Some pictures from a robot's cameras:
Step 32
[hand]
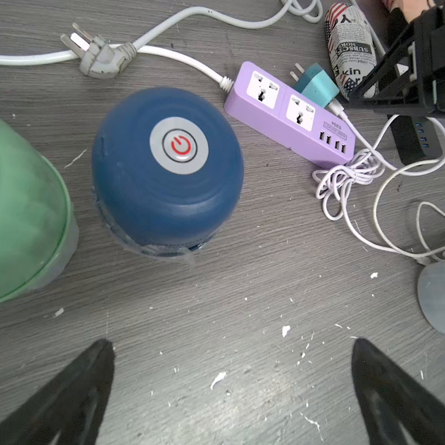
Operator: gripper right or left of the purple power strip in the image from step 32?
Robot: Left
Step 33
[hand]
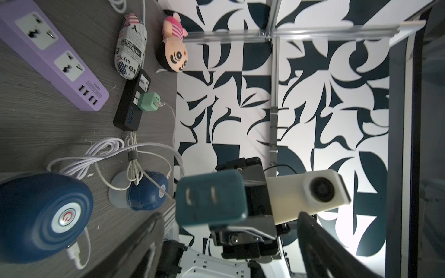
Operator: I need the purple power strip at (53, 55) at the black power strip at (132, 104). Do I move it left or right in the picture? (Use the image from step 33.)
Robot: Right
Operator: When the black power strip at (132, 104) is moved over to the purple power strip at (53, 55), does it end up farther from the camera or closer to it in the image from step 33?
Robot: Closer
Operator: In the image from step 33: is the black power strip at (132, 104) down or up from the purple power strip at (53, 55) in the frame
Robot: Down
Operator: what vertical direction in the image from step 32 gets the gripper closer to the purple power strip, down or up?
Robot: Up
